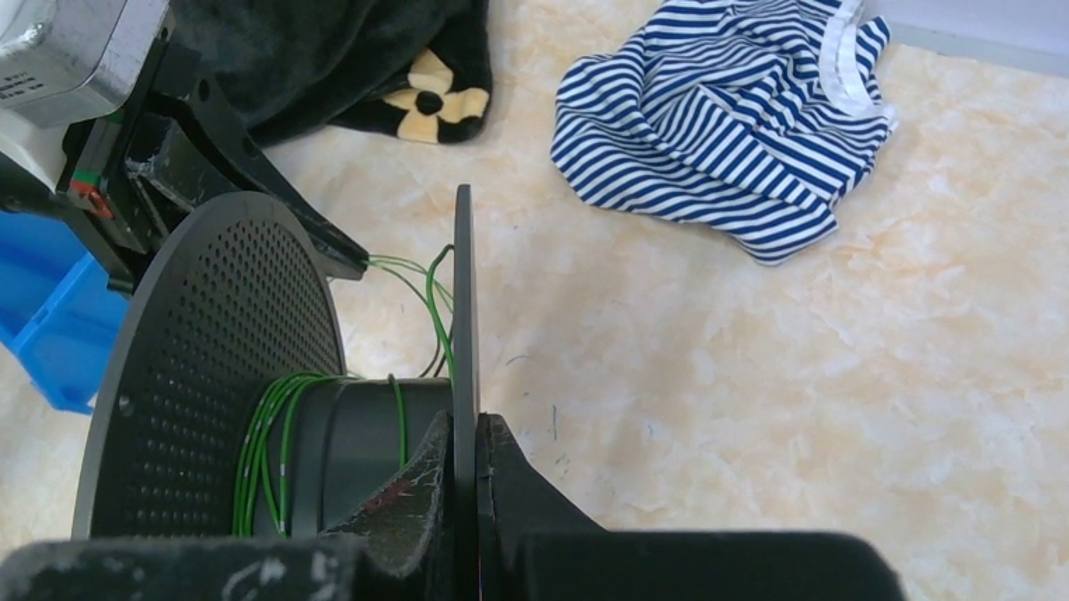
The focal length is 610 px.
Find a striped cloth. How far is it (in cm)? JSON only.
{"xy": [729, 122], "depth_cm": 40.9}
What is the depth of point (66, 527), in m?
0.51
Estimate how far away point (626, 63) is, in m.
0.45
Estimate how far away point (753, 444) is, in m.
0.40
